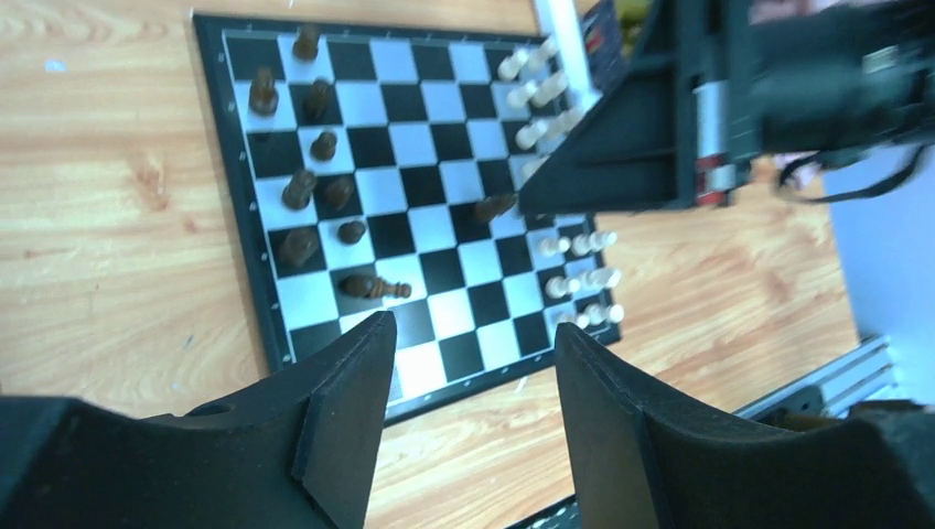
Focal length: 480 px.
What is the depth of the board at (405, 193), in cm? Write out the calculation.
Real span ≈ 21.4 cm
Opposite edges: (239, 230), (519, 169)
Span in the image = √((519 - 239)² + (230 - 169)²) = 287 px
Depth = focal length · real span / span in the image = 480 · 21.4 / 287 = 35.8 cm
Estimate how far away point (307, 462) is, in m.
0.074
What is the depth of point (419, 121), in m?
0.354
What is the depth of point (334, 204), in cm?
31.2
